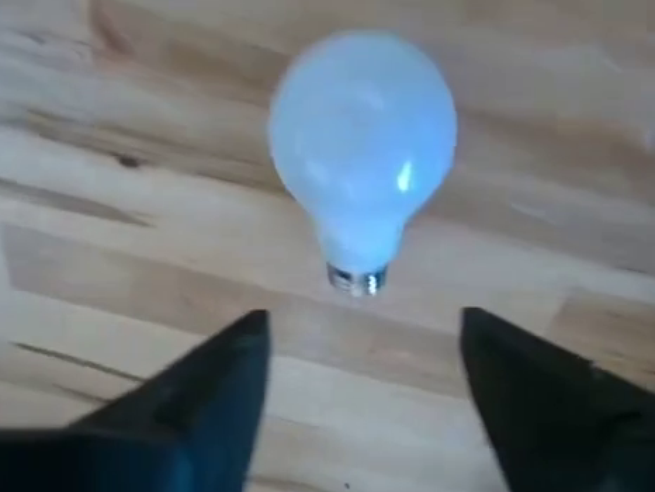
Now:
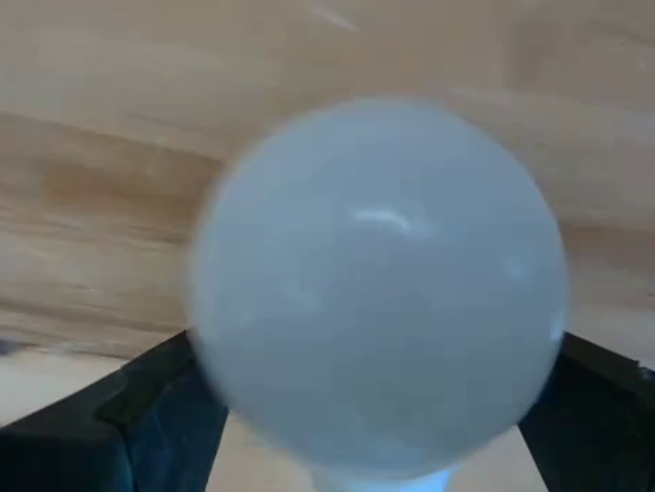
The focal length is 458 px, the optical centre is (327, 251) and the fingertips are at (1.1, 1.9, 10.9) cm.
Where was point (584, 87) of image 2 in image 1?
[517, 28]
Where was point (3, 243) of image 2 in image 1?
[138, 94]
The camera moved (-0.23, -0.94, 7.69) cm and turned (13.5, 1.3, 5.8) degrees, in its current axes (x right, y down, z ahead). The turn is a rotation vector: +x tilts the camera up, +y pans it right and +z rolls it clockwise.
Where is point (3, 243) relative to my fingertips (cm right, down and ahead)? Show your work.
Same point in image 1: (138, 94)
Lens distortion: small
Corrected for the turn = (138, 94) rotated by (-13.5, -1.3, -5.8) degrees = (126, 226)
Parallax in x = 126 - 3 = 123 px
Pixels from centre = 126 - 327 = -201 px
Depth = (focal length * move right - pixels from centre * move ahead) / parallax = (458 * (-0.23) - (-201) * 7.69) / 123 = (-105.34 - (-1545.69)) / 123 = 1440.35 / 123 = 11.7 cm
Right of the camera = (x - centre x) * depth / focal length = (3 - 327) * 11.7 / 458 = -8.3 cm
Down from the camera = (y - centre y) * depth / focal length = (243 - 251) * 11.7 / 458 = -0.2 cm
From the fingertips = (right, down, depth) - fingertips = (-8.3, -0.2, 11.7) - (1.1, 1.9, 10.9) = (-9.4, -2.1, 0.8) cm
Between the fingers? no
